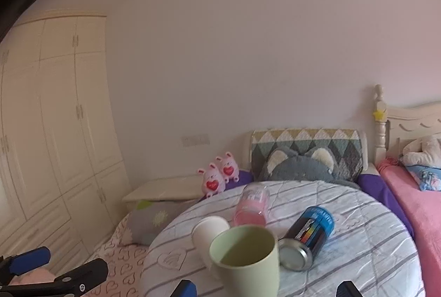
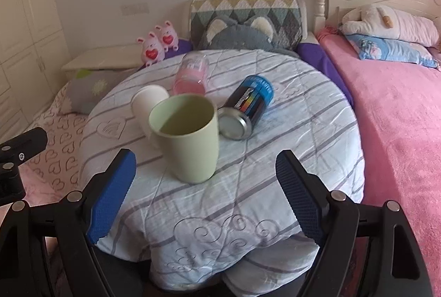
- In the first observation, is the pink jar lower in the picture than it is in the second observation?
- yes
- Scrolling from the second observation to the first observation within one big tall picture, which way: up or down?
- up
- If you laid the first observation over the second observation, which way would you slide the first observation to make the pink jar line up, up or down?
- up
